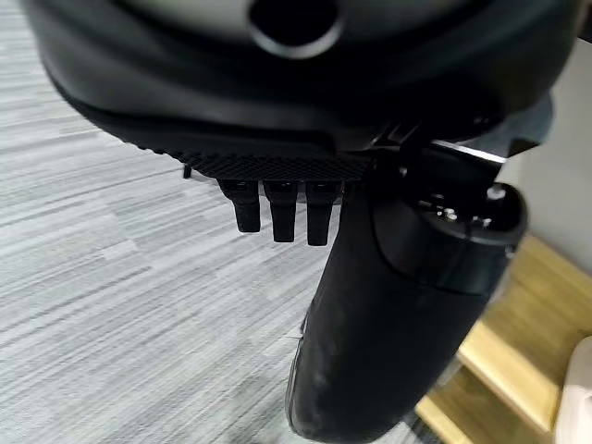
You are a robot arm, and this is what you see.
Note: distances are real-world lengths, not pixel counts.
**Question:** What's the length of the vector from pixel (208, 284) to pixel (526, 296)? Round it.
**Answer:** 25 inches

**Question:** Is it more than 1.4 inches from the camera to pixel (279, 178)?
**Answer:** yes

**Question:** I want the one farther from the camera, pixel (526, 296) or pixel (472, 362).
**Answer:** pixel (526, 296)

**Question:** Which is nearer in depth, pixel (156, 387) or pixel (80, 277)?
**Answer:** pixel (156, 387)

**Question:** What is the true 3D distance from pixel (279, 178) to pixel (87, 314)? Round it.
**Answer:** 26 inches

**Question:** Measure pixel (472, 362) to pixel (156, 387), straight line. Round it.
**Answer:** 21 inches

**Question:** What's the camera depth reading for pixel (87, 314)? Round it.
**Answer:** 22 inches

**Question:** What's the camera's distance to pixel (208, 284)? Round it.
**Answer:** 26 inches

